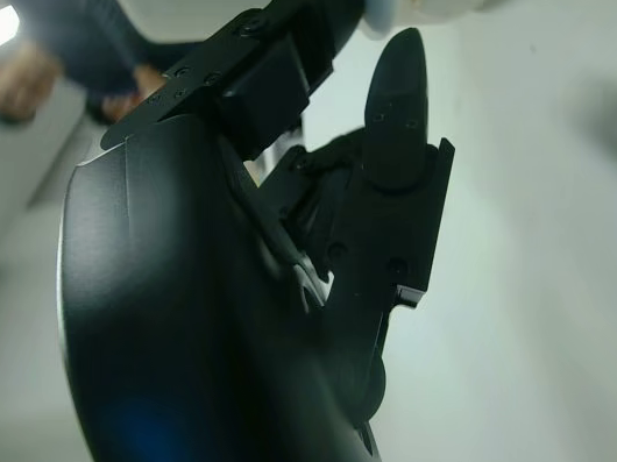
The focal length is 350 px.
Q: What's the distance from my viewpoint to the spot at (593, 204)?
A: 11.6 cm.
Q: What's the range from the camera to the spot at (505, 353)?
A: 18.4 cm.
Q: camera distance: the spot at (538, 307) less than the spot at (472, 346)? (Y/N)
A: Y.
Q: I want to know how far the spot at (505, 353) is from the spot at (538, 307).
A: 4.4 cm.
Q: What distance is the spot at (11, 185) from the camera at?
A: 273.4 cm.
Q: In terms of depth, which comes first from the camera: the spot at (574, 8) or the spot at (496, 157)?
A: The spot at (574, 8).
